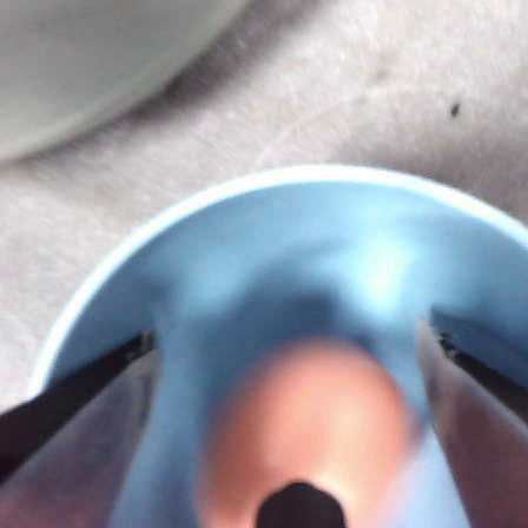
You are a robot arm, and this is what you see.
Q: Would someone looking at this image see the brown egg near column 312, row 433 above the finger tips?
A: No.
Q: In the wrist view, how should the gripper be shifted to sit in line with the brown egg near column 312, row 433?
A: Right 0.005 meters; down 0.009 meters.
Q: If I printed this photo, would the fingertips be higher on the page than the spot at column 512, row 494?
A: Yes.
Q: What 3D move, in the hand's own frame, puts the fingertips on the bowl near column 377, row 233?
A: Right 0.020 meters; up 0.030 meters; forward 0.001 meters.
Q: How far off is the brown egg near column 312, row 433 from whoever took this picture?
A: 0.118 meters.
